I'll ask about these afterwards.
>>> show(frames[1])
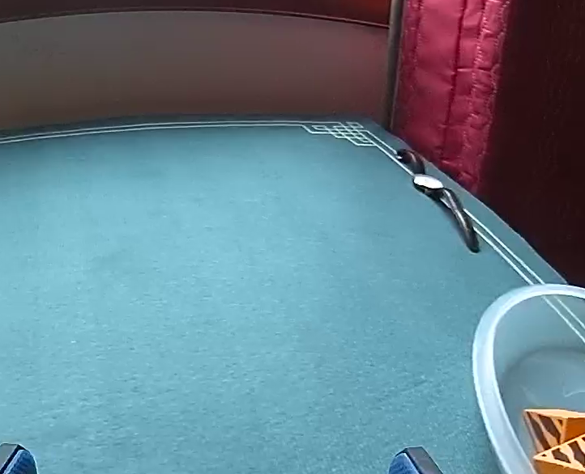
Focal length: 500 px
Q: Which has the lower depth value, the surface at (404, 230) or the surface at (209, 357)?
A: surface at (209, 357)
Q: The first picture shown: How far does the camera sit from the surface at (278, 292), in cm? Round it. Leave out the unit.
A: 30
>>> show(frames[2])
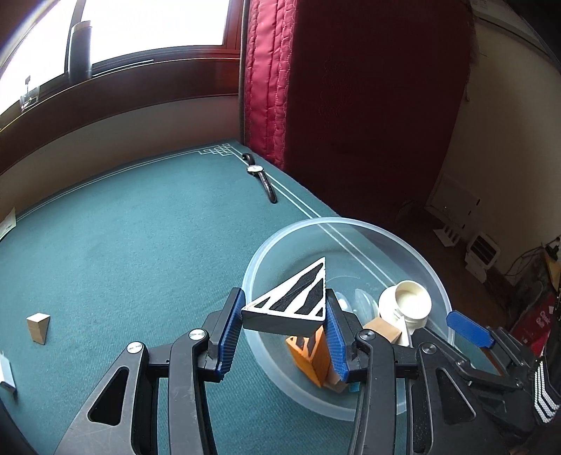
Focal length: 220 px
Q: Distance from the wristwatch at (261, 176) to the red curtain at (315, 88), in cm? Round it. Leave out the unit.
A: 20
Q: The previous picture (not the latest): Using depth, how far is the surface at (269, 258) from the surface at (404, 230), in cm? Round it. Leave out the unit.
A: 13
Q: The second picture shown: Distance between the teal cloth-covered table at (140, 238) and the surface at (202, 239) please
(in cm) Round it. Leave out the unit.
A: 9
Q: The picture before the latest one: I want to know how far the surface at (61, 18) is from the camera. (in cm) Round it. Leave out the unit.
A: 48
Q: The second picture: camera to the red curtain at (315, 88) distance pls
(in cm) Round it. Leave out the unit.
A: 33
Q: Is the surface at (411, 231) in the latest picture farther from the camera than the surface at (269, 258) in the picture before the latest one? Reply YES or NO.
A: YES
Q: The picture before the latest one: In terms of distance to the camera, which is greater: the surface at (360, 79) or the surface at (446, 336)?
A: surface at (360, 79)
